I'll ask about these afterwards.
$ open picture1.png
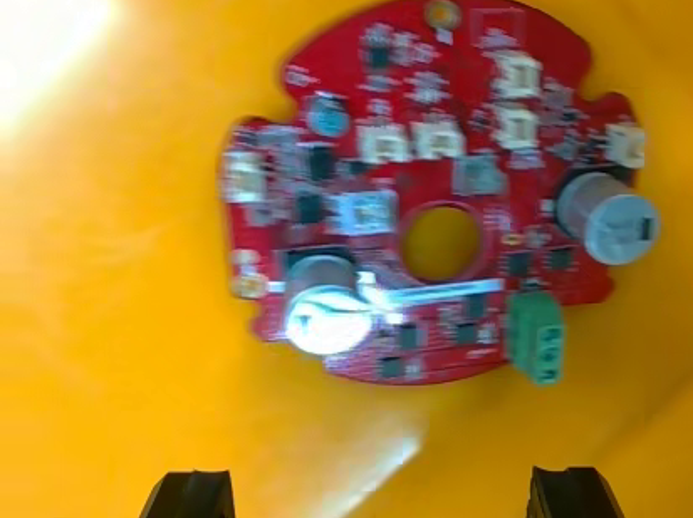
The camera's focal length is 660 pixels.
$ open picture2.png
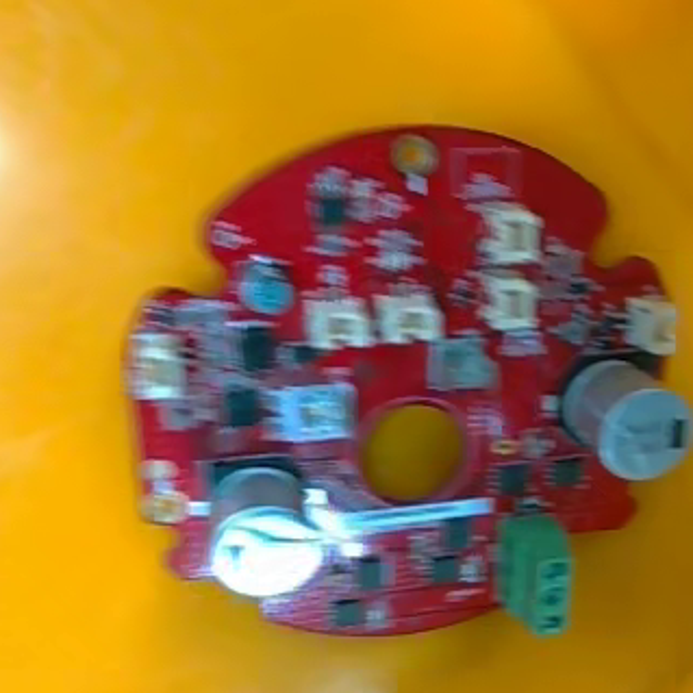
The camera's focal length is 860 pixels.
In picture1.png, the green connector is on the right.
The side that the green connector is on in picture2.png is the right.
